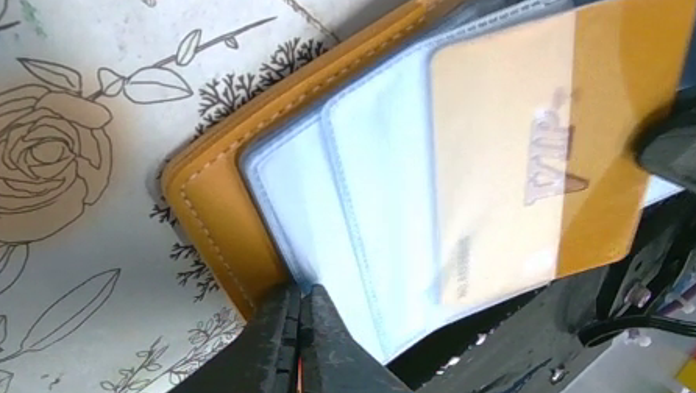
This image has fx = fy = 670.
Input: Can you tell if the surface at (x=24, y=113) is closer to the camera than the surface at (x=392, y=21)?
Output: yes
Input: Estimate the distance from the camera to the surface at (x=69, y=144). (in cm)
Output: approximately 9.6 centimetres
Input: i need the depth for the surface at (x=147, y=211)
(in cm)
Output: approximately 11.3 centimetres
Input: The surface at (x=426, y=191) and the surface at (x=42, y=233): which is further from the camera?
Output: the surface at (x=426, y=191)
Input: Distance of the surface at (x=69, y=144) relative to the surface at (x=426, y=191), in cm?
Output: approximately 7.4 centimetres
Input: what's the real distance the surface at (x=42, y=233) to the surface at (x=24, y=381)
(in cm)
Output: approximately 3.1 centimetres
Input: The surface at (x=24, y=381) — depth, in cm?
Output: approximately 11.3 centimetres
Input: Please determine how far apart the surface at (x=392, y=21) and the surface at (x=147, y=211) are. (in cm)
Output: approximately 5.5 centimetres
